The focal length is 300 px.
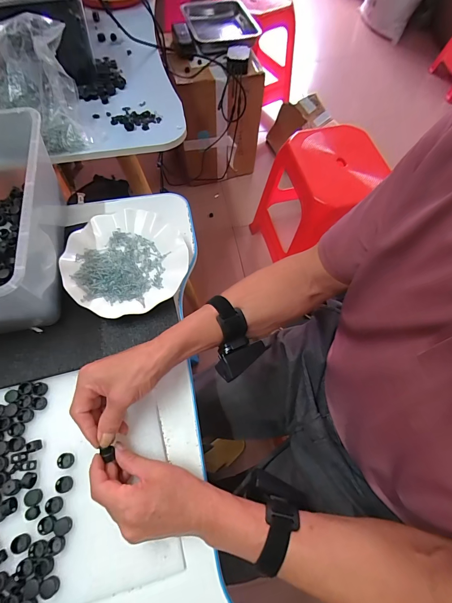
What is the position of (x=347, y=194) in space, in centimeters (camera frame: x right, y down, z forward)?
(33.0, -29.0, 83.0)

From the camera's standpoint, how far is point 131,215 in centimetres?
50.2

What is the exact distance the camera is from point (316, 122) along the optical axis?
1.428 meters

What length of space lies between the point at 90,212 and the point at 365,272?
46.7 centimetres

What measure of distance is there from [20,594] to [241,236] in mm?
1198

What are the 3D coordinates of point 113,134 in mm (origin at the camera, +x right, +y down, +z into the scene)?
(-197, -291, 533)

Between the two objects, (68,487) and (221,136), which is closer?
(68,487)

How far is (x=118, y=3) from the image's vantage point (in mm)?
727

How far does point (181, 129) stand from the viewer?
542 millimetres

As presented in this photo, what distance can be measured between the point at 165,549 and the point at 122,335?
26.0 cm

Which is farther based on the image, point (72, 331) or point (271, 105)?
point (271, 105)

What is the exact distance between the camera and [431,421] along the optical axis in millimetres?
280

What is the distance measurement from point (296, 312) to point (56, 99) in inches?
20.06

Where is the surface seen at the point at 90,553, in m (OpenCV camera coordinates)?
(-0.150, 0.280, 0.339)

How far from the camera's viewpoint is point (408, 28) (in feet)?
6.328

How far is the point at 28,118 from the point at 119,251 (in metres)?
0.216

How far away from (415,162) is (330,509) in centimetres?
47.0

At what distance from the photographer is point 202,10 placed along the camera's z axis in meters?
1.181

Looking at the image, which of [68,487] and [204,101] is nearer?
[68,487]

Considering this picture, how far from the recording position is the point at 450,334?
241 millimetres

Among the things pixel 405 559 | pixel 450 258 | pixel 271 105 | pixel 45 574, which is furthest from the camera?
pixel 271 105

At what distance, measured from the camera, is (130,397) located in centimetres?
33.9

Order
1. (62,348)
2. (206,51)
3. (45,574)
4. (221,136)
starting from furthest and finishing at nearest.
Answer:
(221,136), (206,51), (62,348), (45,574)
